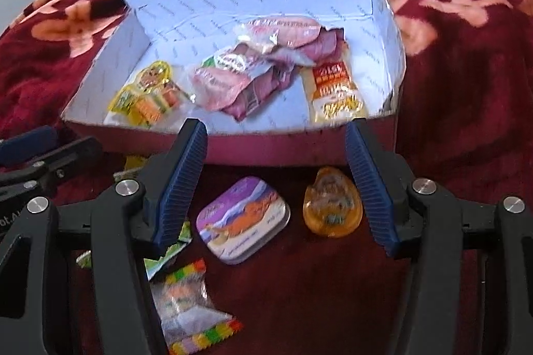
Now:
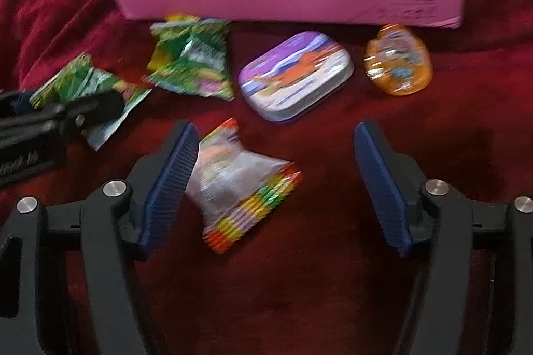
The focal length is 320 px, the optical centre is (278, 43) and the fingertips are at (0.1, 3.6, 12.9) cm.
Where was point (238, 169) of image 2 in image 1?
[190, 317]
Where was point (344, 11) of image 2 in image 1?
[281, 159]
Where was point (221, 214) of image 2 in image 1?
[174, 339]
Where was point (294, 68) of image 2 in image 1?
[240, 219]
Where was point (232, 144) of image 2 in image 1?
[190, 291]
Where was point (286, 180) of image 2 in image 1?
[228, 328]
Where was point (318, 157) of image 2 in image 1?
[265, 295]
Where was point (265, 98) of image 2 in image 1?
[218, 247]
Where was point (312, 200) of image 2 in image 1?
[261, 331]
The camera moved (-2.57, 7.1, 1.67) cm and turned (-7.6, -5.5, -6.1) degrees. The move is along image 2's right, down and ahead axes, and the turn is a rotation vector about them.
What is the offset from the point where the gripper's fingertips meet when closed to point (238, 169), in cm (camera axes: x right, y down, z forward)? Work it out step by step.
Match in image 1: (190, 317)
Lens distortion: too large to triangulate
Estimated depth ≈ 12.8 cm
Right of the camera ≈ -1.7 cm
Down from the camera ≈ 5.4 cm
Offset = (right, down, depth) − fingertips = (-1.7, 5.4, 12.8) − (0.1, 3.6, 12.9) = (-1.8, 1.8, -0.1) cm
If I closed now, would that point be between the fingertips? maybe
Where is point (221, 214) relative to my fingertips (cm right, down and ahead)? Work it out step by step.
Match in image 1: (174, 339)
Lens distortion: too large to triangulate
Estimated depth ≈ 12.1 cm
Right of the camera ≈ -2.4 cm
Down from the camera ≈ 7.3 cm
Offset = (right, down, depth) − fingertips = (-2.4, 7.3, 12.1) − (0.1, 3.6, 12.9) = (-2.5, 3.7, -0.8) cm
If I closed now, would that point be between the fingertips? no
